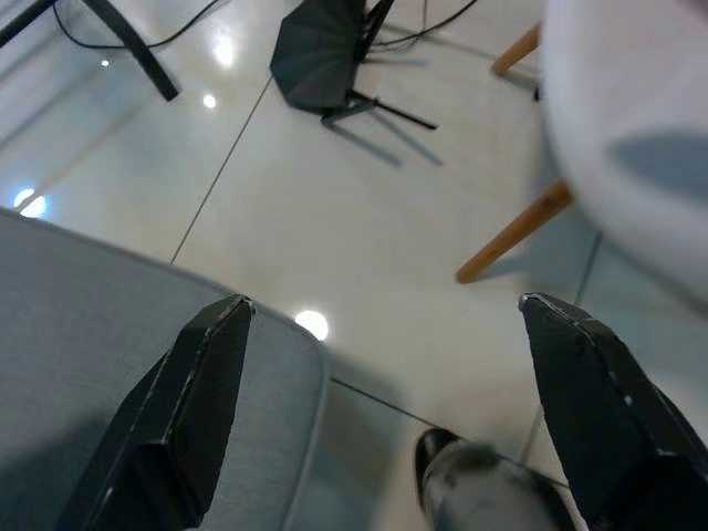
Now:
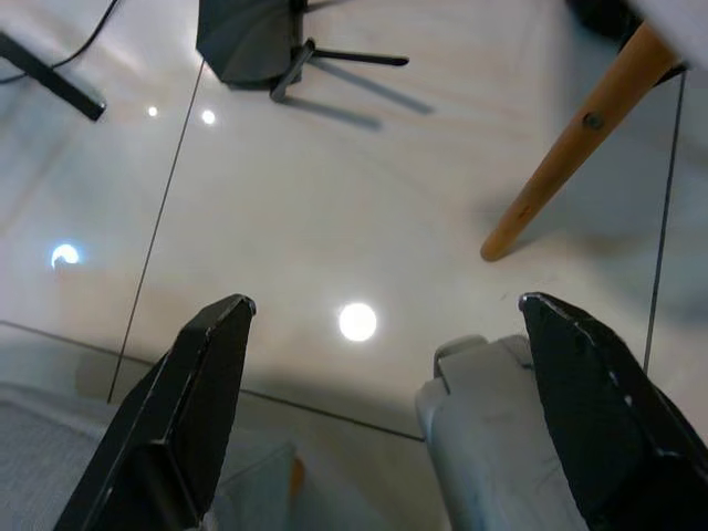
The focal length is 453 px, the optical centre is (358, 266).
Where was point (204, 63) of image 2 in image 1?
[272, 79]
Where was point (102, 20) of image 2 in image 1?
[191, 20]
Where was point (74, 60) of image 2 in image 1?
[161, 46]
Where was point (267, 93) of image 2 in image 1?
[319, 118]
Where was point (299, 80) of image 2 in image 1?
[346, 114]
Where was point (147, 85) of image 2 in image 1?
[221, 84]
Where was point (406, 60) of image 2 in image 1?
[436, 126]
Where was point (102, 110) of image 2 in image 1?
[176, 93]
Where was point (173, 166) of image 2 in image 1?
[230, 155]
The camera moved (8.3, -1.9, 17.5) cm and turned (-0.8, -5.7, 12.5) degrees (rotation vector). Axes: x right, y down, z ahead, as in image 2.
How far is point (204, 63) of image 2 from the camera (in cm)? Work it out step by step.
In image 1: (272, 79)
Lens distortion: small
Corrected for the turn = (272, 79) rotated by (0.8, 5.7, -12.5) degrees = (279, 93)
Shift in x = 279 − 204 = 75 px
Pixels from centre = 279 − 358 = -79 px
Depth = (focal length × move right − pixels from centre × move ahead) / shift = (453 × 8.3 − (-79) × 17.5) / 75 = (3759.9 − (-1382.5)) / 75 = 5142.4 / 75 = 68.6 cm
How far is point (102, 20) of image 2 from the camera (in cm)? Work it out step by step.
In image 1: (191, 20)
Lens distortion: small
Corrected for the turn = (191, 20) rotated by (0.8, 5.7, -12.5) degrees = (191, 57)
Shift in x = 191 − 102 = 89 px
Pixels from centre = 191 − 358 = -167 px
Depth = (focal length × move right − pixels from centre × move ahead) / shift = (453 × 8.3 − (-167) × 17.5) / 89 = (3759.9 − (-2922.5)) / 89 = 6682.4 / 89 = 75.1 cm
